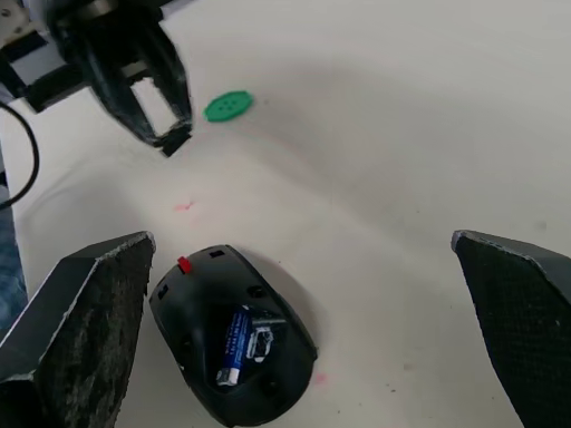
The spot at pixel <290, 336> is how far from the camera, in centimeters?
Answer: 19.7 centimeters
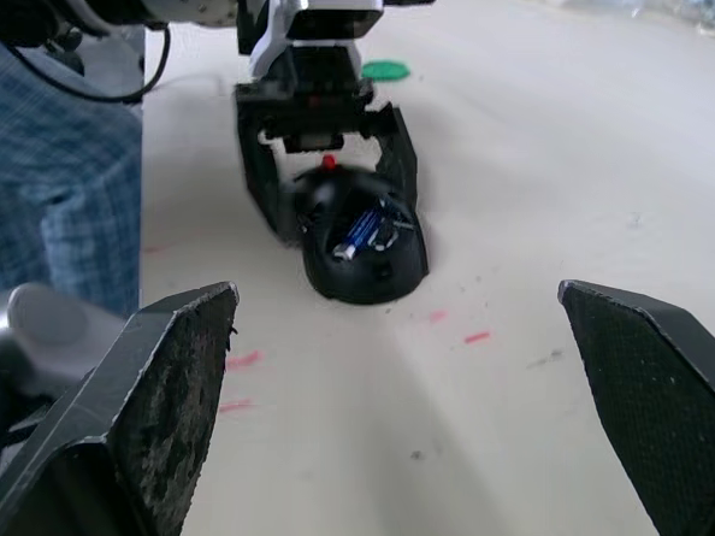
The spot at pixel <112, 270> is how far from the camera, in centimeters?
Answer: 67.8 centimeters
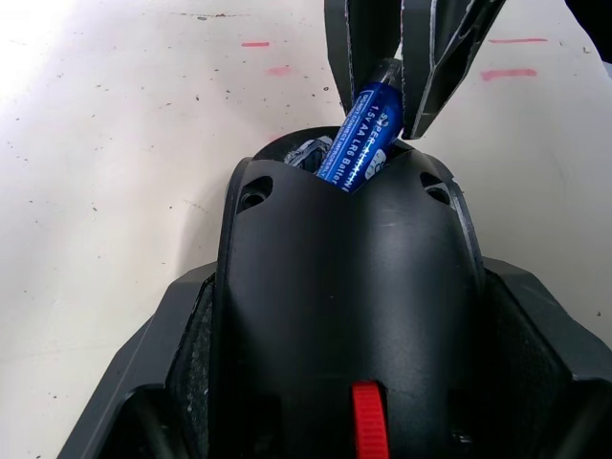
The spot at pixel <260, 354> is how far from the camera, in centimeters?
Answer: 7.2 centimeters
